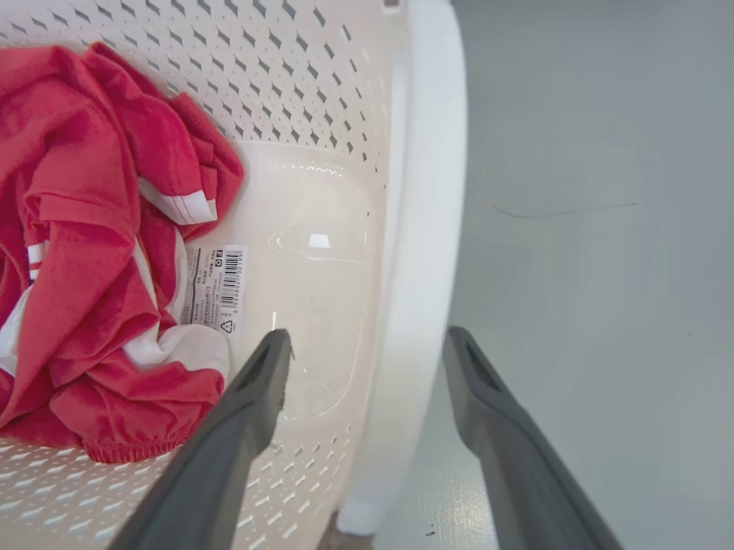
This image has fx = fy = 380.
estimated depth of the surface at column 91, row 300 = 16 centimetres
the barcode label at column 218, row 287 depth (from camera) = 21 centimetres
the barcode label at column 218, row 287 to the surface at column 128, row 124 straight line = 9 centimetres
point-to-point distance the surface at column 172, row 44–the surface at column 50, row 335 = 14 centimetres
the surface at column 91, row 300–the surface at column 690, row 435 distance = 29 centimetres
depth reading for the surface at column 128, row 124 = 18 centimetres
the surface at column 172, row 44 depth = 16 centimetres
